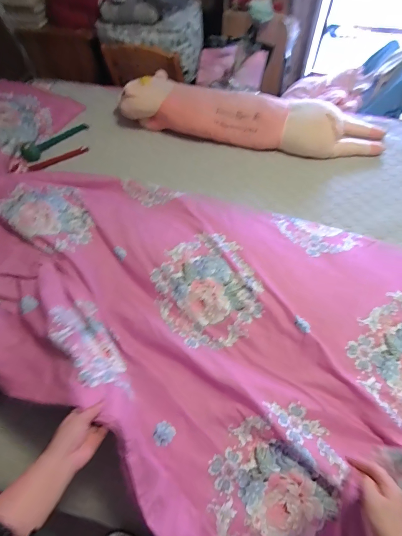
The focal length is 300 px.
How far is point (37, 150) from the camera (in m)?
1.34
